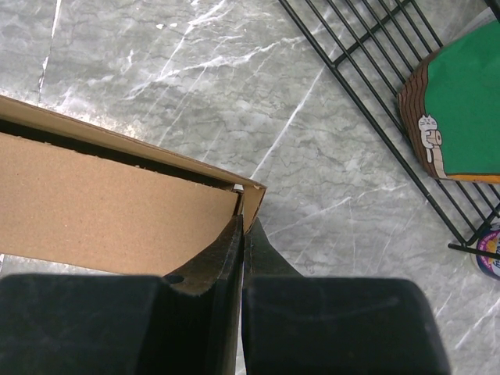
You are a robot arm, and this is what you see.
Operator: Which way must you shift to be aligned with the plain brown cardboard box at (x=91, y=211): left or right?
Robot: left
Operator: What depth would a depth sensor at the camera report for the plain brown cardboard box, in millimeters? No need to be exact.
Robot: 137
